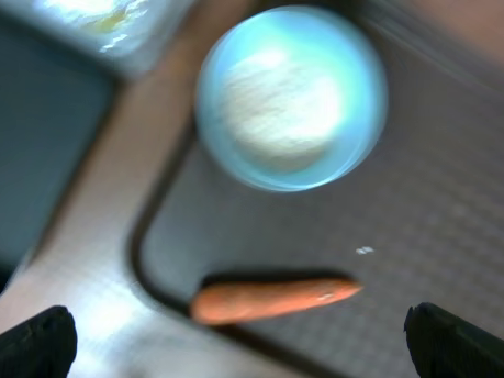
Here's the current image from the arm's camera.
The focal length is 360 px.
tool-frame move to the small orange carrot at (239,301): 0.1 cm right, 11.0 cm down and 13.0 cm forward.
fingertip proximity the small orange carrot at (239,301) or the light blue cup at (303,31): The small orange carrot.
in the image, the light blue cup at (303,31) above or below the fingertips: Above.
